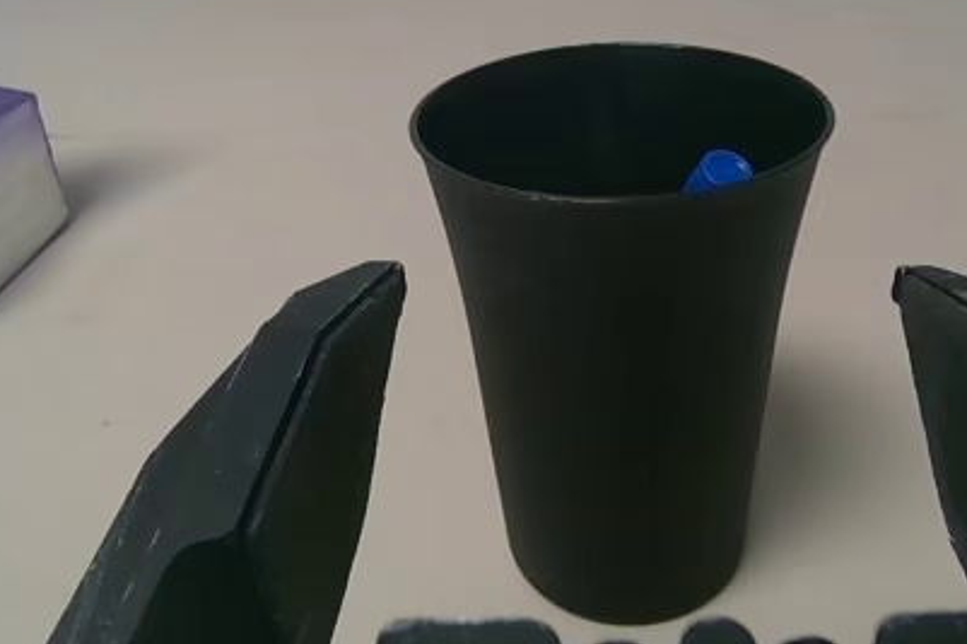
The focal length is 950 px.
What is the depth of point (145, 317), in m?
0.339
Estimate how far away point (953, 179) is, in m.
0.411
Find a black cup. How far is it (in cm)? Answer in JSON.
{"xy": [625, 317], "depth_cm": 17.2}
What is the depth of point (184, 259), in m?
0.376
